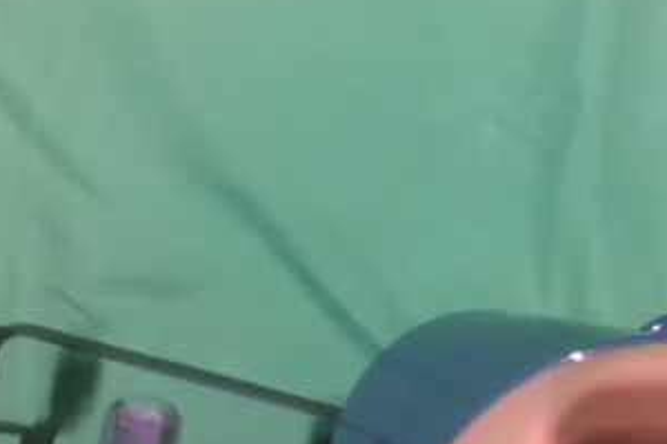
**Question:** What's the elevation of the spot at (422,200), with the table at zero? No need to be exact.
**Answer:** Its height is 0 centimeters.

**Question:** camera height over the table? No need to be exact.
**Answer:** It's 31 centimeters up.

